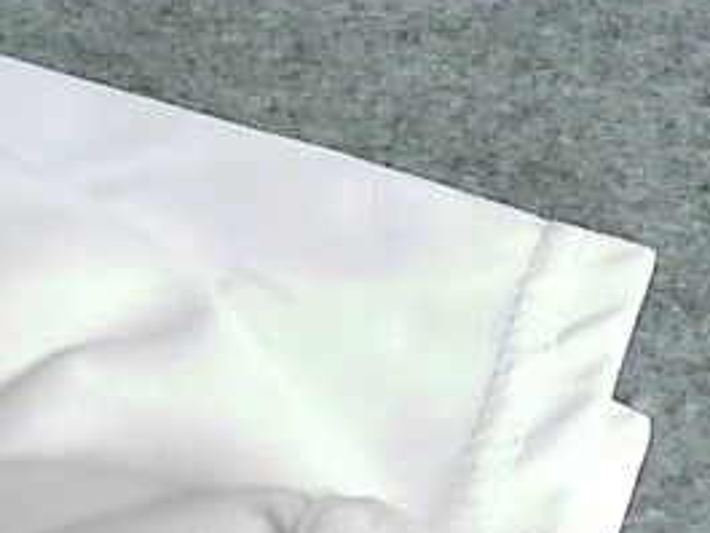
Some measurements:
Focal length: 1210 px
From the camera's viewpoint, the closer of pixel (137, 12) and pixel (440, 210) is pixel (440, 210).
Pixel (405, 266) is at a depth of 197 mm.
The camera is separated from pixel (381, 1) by 264 mm.
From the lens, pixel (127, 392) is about 177 mm away.
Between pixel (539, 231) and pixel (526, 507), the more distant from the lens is pixel (539, 231).
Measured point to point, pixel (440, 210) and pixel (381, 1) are 77 mm apart.
